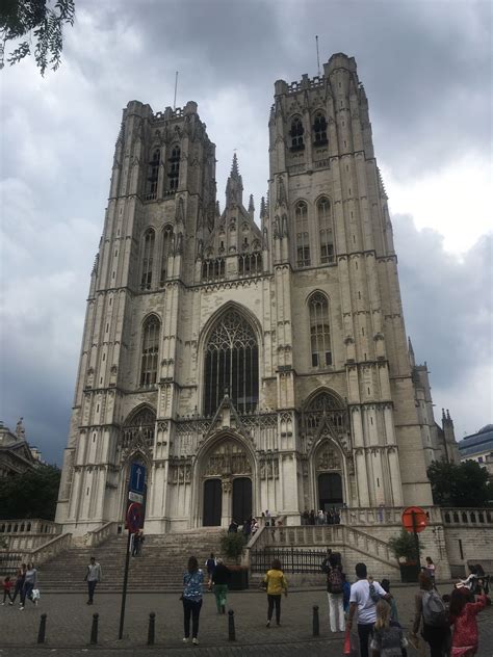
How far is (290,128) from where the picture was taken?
43938mm

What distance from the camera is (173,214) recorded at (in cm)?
4312

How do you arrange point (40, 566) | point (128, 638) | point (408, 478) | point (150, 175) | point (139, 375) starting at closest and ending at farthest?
point (128, 638) → point (40, 566) → point (408, 478) → point (139, 375) → point (150, 175)

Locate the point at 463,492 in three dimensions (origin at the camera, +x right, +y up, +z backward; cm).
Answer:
(1720, -1299, -4375)

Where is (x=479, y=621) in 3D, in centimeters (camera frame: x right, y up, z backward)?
(507, -636, -1198)

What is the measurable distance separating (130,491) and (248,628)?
3.70 metres

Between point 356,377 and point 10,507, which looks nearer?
point 356,377

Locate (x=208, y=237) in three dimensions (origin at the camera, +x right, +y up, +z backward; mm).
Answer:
(-2884, 6913, -41906)

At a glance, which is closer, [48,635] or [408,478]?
[48,635]

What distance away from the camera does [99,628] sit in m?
11.5

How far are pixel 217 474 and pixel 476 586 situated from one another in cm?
2498

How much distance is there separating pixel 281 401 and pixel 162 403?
24.9ft

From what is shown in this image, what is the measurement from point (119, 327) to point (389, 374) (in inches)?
719

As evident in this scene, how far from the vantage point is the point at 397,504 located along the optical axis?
2812 cm

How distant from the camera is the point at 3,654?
9250mm

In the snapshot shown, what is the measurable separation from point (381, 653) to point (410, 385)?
89.6 ft

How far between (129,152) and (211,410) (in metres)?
23.4

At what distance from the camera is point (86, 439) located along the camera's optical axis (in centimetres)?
3462

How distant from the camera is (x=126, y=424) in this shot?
118 ft

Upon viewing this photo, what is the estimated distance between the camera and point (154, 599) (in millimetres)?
17141

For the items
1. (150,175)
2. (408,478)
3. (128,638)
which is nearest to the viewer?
(128,638)

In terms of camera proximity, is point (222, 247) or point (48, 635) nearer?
point (48, 635)

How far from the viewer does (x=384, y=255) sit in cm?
3747
